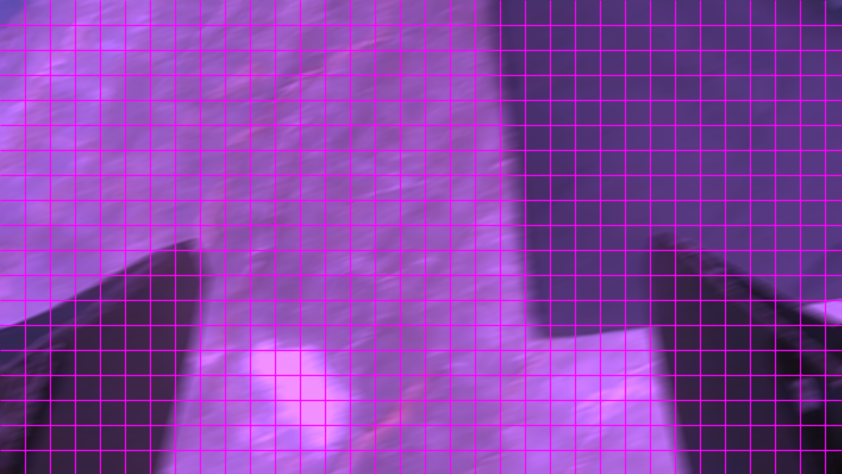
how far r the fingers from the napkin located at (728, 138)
Right now, the napkin located at (728, 138) is 8.0 inches from the gripper tips.
